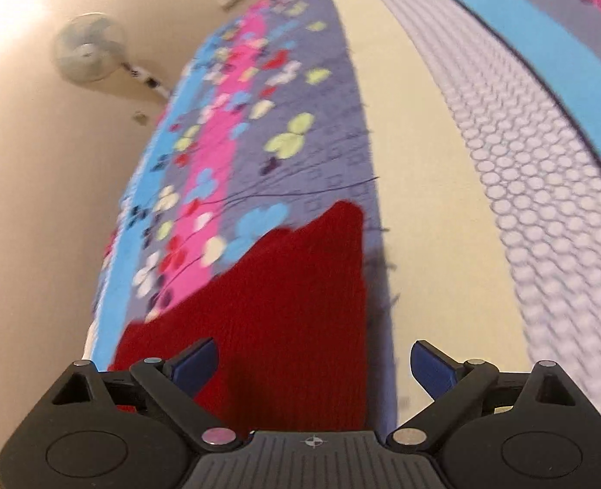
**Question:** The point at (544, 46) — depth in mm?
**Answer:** The point at (544, 46) sits about 241 millimetres away.

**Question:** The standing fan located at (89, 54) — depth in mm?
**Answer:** The standing fan located at (89, 54) sits about 1184 millimetres away.

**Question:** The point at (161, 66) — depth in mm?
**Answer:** The point at (161, 66) sits about 1606 millimetres away.

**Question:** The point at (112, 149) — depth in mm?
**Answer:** The point at (112, 149) sits about 1493 millimetres away.

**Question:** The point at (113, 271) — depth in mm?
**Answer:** The point at (113, 271) sits about 538 millimetres away.

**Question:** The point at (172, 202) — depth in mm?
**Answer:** The point at (172, 202) sits about 512 millimetres away.

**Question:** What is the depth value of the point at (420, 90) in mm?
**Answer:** 313 millimetres or so.

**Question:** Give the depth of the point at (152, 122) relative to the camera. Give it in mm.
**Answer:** The depth is 1776 millimetres.

